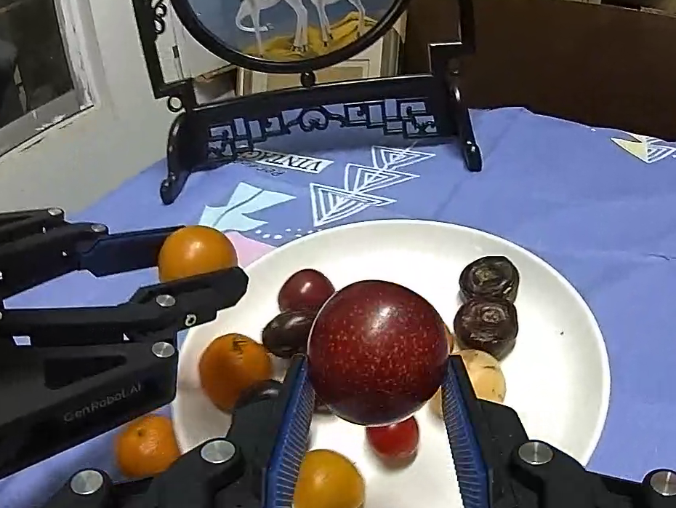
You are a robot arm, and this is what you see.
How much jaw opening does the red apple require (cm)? 3.5cm
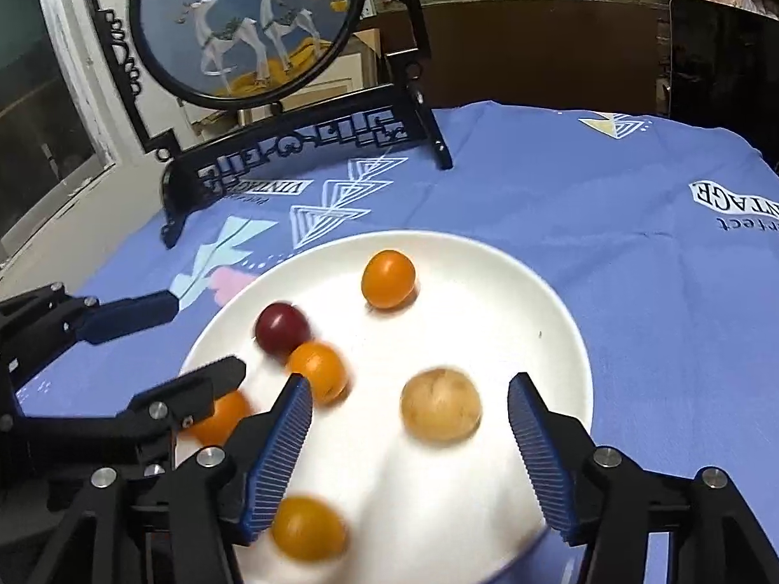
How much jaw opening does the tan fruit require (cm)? 4.2cm
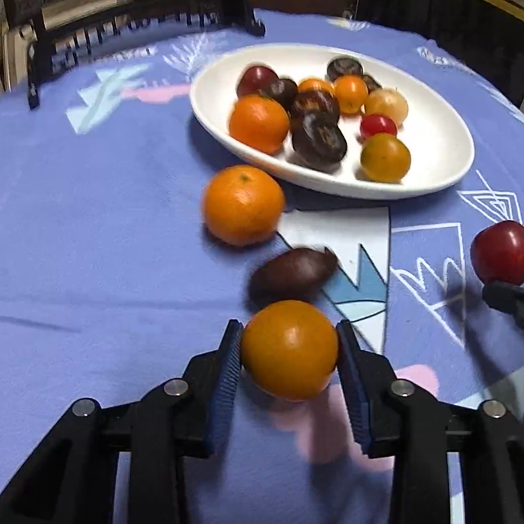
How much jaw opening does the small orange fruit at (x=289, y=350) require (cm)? 3.5cm
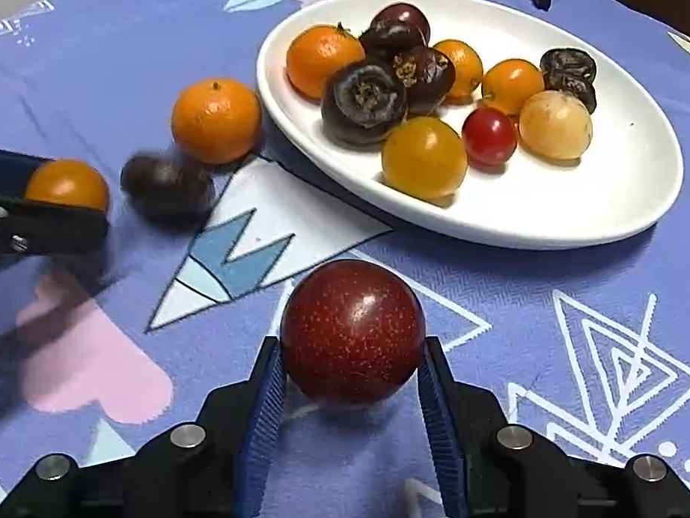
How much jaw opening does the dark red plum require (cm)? 3.6cm
